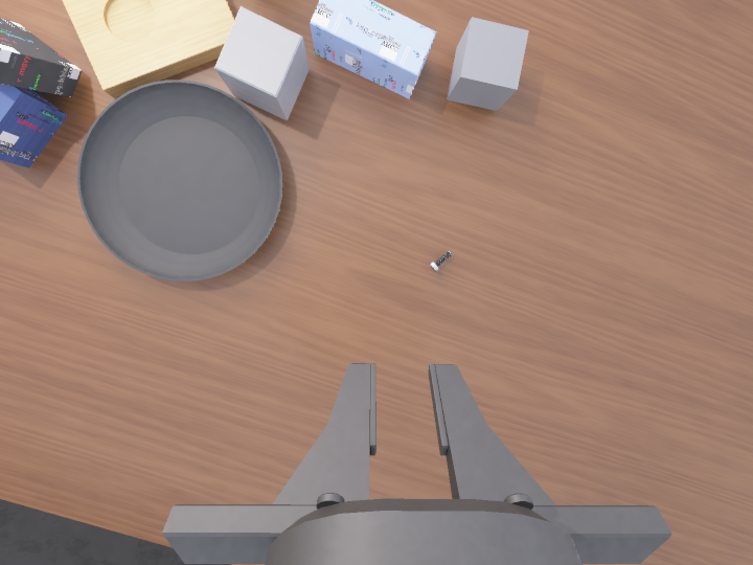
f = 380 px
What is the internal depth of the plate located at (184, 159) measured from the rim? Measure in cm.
1.7 centimeters.
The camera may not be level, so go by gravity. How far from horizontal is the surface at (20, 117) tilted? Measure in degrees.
90 degrees.
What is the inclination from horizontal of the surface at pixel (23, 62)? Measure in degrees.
90 degrees.
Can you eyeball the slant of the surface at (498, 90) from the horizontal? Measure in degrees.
88 degrees.
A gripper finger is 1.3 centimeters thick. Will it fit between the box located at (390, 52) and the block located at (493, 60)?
Yep.
